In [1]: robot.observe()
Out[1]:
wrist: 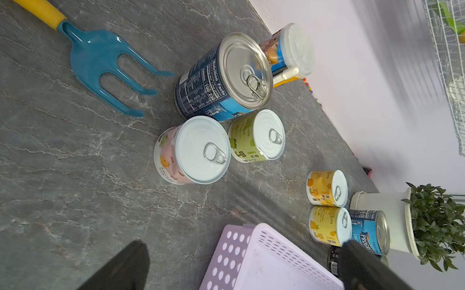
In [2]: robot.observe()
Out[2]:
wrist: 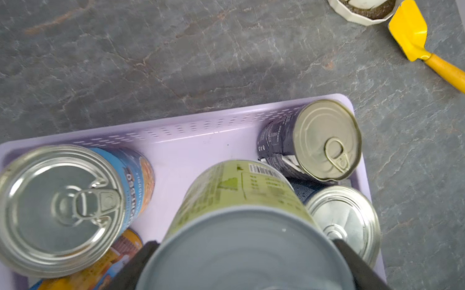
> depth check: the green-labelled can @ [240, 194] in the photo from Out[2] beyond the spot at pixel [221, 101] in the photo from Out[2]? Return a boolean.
False
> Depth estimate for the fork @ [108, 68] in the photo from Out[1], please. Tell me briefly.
Maybe 24.3cm.
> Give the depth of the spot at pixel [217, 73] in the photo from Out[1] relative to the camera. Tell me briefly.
Maybe 21.4cm.
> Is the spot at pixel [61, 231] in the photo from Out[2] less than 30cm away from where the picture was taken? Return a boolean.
True
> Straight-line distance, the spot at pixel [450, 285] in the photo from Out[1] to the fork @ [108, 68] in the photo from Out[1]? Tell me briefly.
Roughly 101.6cm in a straight line.
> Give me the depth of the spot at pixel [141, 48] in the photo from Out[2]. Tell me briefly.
Maybe 27.3cm.
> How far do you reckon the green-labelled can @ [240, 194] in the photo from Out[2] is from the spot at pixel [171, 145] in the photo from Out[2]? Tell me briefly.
The distance is about 21.5cm.
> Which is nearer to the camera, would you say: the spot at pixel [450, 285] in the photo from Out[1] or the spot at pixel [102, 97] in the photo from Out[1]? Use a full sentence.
The spot at pixel [102, 97] in the photo from Out[1] is in front.
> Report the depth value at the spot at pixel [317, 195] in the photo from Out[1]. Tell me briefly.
Estimated at 46.1cm.
